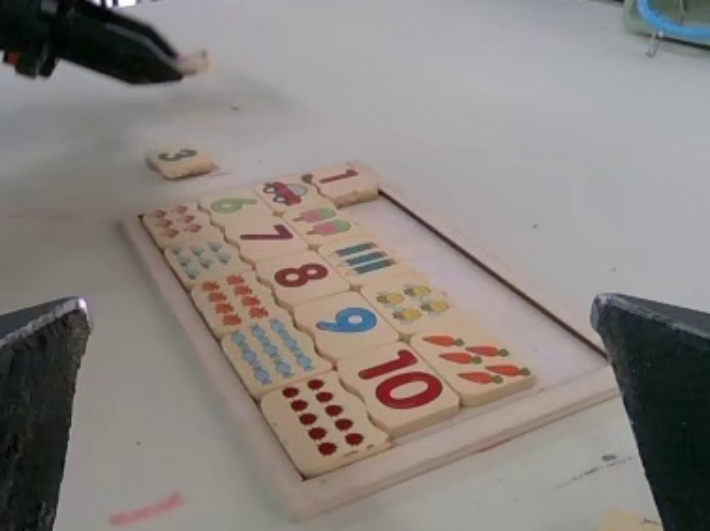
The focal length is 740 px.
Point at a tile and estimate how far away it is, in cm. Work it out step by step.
Location: (318, 419)
Endpoints: (283, 447), (357, 402)
Span in the image = sqrt((357 - 283)^2 + (447 - 402)^2) = 87 px
Actual span: about 2.7 cm
Distance from the camera = focal length * actual span / span in the image = 740 * 2.7 / 87 = 23.0 cm
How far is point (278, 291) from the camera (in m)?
0.284
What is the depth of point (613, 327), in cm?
9.9
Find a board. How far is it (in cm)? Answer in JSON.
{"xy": [553, 344], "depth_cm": 25.1}
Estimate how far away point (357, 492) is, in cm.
20.2
